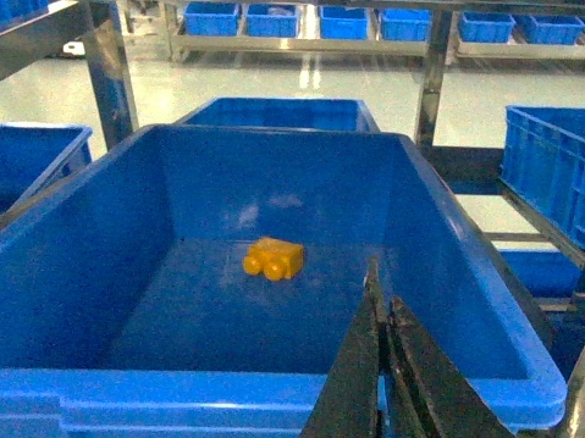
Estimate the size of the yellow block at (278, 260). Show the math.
Physical size ≈ 7.3 cm
Endpoints: (247, 253), (301, 266)
Size in the image = sqrt((301 - 247)^2 + (266 - 253)^2) = 56 px
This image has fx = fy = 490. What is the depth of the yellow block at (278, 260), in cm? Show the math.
Distance = focal length * physical size / size in the image = 490 * 7.3 / 56 = 63.9 cm
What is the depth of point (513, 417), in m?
0.228
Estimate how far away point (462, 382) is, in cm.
7.5
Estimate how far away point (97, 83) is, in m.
1.027
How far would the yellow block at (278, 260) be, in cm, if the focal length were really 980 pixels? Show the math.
Distance = focal length * physical size / size in the image = 980 * 7.3 / 56 = 127.8 cm
